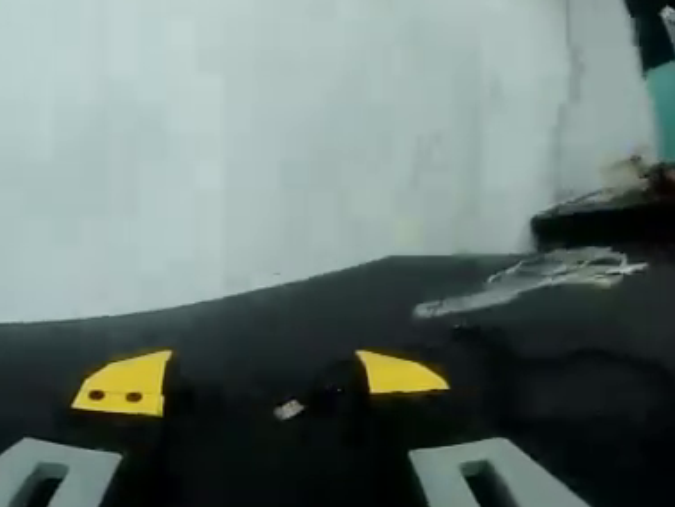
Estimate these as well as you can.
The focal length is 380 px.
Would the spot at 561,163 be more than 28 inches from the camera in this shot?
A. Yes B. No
A. Yes
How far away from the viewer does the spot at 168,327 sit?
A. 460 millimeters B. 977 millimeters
A. 460 millimeters
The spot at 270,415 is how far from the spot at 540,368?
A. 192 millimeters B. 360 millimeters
A. 192 millimeters
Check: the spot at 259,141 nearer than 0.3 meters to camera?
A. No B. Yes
A. No
